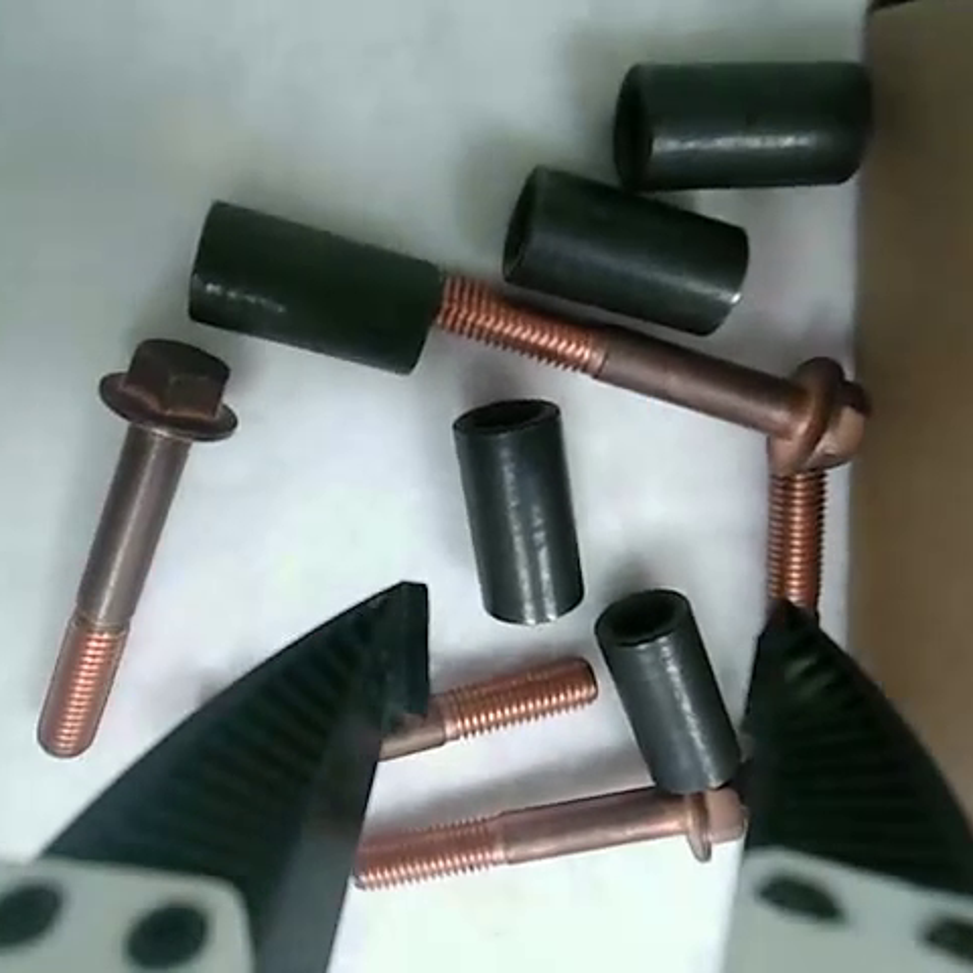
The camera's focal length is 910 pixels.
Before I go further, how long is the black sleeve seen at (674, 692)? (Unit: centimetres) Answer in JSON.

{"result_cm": 3.8}

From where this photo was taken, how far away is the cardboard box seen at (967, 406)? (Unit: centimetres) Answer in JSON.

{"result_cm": 13.9}

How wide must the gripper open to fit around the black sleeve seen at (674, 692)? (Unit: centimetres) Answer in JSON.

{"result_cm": 1.7}

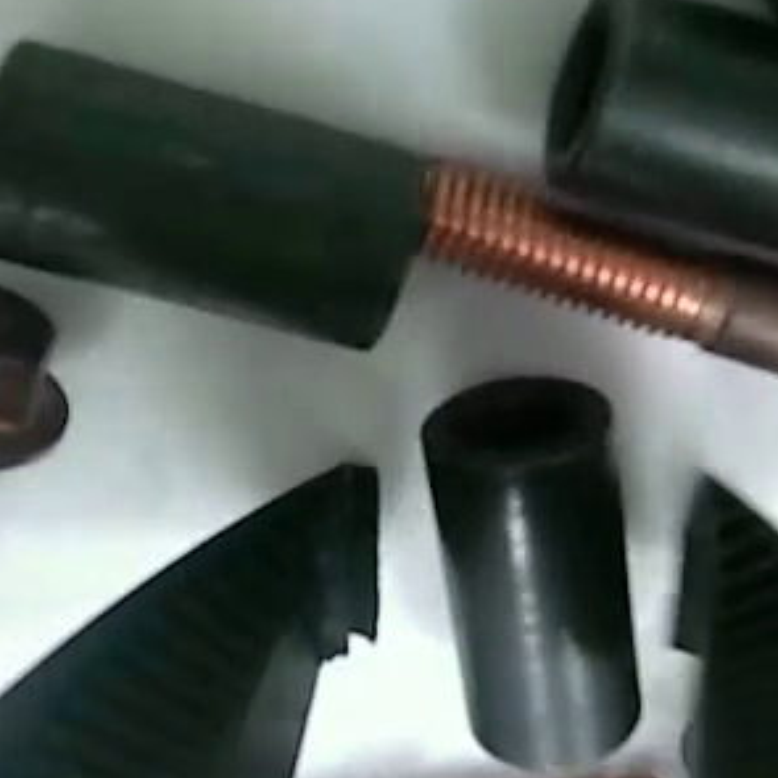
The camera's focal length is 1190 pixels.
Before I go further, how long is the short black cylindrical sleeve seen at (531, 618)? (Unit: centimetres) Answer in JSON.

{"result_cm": 3.7}

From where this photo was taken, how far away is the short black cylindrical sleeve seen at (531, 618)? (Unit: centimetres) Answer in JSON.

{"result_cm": 10.5}

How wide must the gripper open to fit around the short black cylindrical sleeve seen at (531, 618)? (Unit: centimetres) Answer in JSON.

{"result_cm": 1.7}

